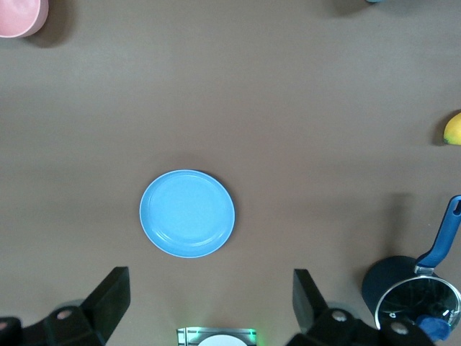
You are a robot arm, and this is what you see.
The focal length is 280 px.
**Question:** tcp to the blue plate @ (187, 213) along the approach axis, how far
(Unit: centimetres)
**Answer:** 43.0 centimetres

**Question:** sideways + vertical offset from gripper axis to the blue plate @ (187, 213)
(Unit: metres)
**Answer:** 0.081 metres to the left, 0.075 metres down

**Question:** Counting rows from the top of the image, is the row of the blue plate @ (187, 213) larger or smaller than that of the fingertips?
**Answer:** smaller

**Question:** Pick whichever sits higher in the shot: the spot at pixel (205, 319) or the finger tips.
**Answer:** the finger tips

